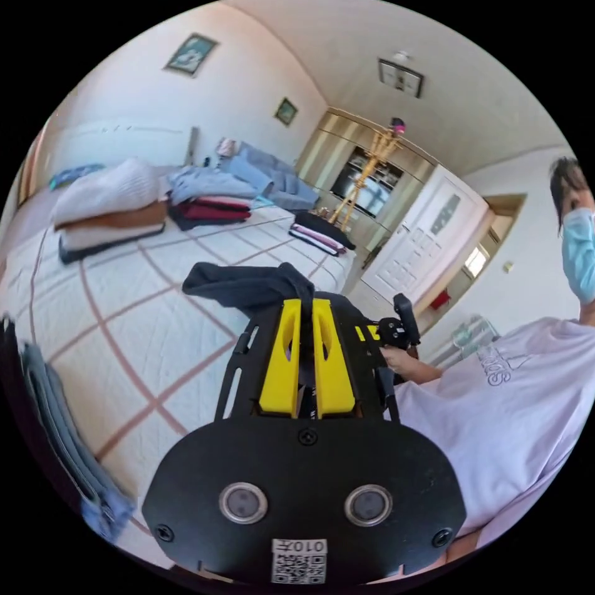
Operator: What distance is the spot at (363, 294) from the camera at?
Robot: The z-distance from the camera to the spot at (363, 294) is 87.3 in.
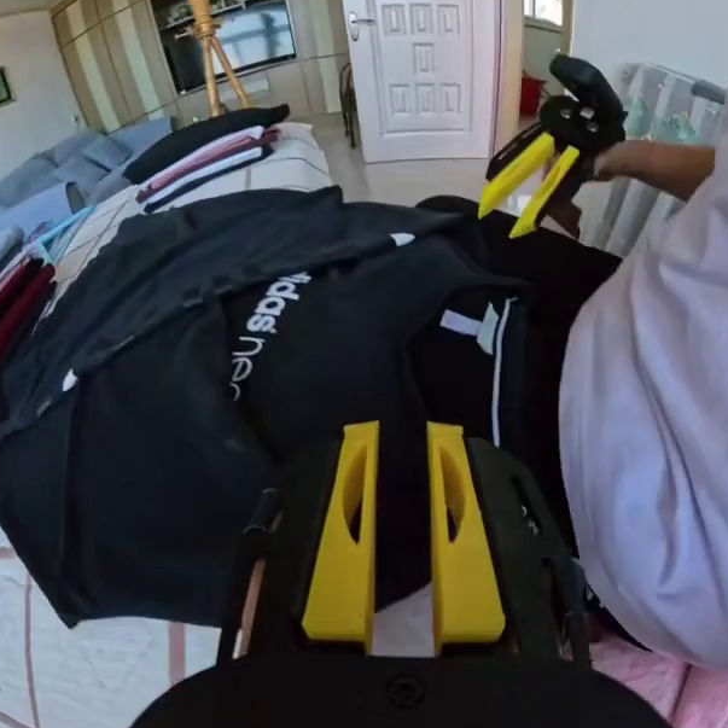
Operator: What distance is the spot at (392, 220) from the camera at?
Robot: The z-distance from the camera to the spot at (392, 220) is 16.6 in.
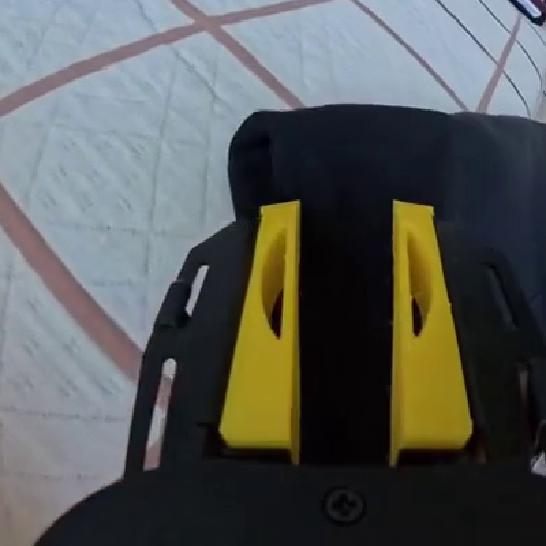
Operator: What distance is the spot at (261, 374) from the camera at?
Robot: The z-distance from the camera to the spot at (261, 374) is 3.0 in.
